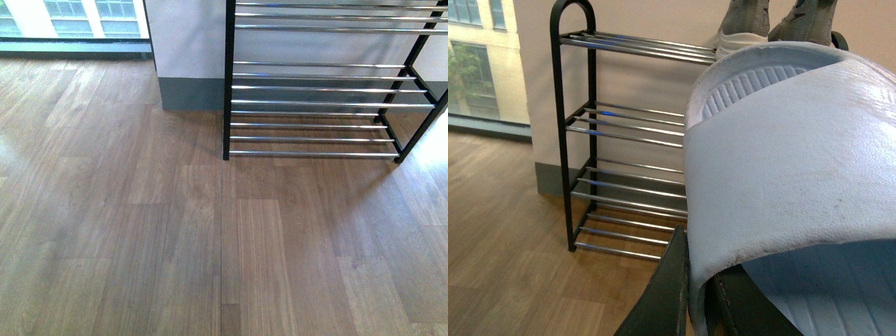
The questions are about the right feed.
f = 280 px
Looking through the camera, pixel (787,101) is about 0.08 meters away.
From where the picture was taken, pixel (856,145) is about 0.07 meters away.
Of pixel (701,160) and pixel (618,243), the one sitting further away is pixel (618,243).
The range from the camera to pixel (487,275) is 0.65 meters.
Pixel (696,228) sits 0.08 meters from the camera.
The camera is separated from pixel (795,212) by 0.06 meters.
